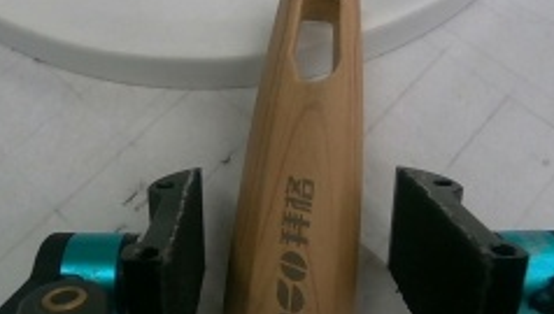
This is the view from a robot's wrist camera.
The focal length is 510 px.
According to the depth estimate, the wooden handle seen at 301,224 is 0.088 m from the camera.
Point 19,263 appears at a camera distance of 0.105 m.
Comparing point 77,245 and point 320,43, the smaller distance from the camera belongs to point 77,245.
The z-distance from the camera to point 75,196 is 0.112 m.
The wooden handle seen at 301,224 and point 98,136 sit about 0.059 m from each other.
